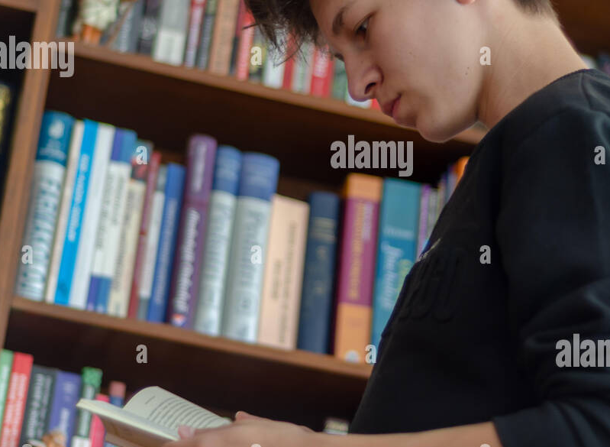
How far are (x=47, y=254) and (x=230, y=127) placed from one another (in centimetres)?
42

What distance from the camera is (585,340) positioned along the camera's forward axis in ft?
2.27

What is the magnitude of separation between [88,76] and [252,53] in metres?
0.27

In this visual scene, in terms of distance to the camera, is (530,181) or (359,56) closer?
(530,181)

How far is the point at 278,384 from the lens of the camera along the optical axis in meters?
1.79

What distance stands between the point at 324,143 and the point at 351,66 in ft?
2.73

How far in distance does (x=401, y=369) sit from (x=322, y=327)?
892 millimetres

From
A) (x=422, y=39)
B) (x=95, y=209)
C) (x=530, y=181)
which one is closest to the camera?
(x=530, y=181)

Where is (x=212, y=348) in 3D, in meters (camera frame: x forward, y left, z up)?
(1.66, 0.14, -0.19)

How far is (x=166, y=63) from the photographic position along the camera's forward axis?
1.75m

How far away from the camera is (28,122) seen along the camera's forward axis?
1.63 metres

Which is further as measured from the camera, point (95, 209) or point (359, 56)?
point (95, 209)

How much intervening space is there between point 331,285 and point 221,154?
28 centimetres

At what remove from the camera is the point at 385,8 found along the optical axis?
1.01 metres

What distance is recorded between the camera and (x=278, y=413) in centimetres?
192

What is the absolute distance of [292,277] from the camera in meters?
1.74

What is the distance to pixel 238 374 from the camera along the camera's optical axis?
5.83 ft

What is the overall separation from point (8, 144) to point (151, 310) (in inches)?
13.1

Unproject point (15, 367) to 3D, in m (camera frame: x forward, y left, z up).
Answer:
(1.61, 0.42, -0.21)

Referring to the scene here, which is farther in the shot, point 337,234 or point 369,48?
point 337,234

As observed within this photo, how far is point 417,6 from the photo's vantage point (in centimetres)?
100

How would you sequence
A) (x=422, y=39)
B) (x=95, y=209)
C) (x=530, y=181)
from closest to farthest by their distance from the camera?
(x=530, y=181), (x=422, y=39), (x=95, y=209)

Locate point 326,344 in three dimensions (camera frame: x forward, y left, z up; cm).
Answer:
(175, -3, -19)
